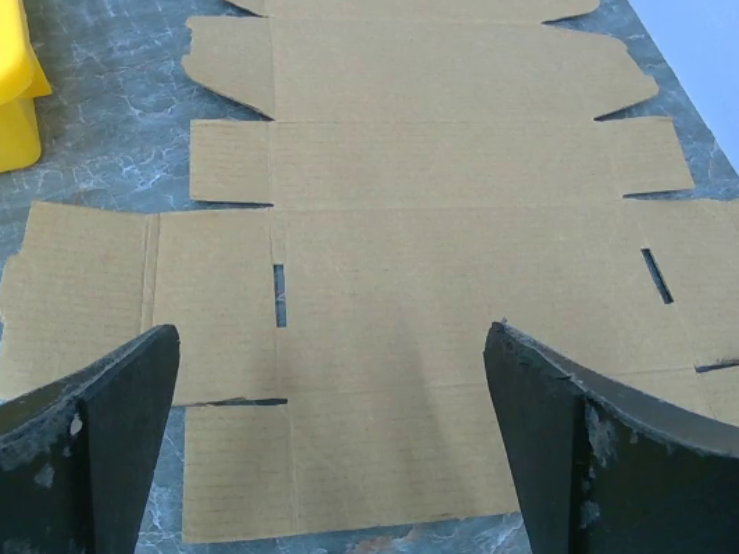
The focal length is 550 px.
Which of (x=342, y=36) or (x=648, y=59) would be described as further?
(x=648, y=59)

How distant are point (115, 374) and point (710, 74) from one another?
400 millimetres

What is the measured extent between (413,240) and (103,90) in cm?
17.8

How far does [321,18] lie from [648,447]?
12.25 inches

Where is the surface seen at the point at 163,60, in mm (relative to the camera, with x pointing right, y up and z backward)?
(-113, 118, -289)

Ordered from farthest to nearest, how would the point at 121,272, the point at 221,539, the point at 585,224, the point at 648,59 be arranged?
the point at 648,59
the point at 585,224
the point at 121,272
the point at 221,539

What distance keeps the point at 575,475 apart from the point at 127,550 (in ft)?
0.304

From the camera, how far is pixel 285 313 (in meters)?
0.227

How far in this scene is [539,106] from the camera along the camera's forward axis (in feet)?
1.017

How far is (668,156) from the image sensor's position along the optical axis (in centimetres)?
30.5

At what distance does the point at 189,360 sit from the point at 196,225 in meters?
0.064

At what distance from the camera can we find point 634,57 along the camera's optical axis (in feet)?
1.131

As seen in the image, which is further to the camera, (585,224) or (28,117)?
(585,224)

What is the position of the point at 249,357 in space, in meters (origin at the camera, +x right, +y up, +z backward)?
(-0.048, -0.032, -0.214)

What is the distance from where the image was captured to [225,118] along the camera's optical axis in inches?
10.84

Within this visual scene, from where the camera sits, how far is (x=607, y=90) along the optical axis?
1.065 ft

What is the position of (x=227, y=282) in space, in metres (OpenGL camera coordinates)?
(-0.061, -0.002, -0.229)

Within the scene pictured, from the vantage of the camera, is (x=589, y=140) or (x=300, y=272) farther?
(x=589, y=140)

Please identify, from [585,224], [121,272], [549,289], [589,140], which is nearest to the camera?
[121,272]

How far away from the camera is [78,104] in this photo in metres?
0.265

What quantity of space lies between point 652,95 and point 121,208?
0.304m

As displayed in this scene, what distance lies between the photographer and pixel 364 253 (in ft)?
0.806

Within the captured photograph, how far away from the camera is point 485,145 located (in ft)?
0.950
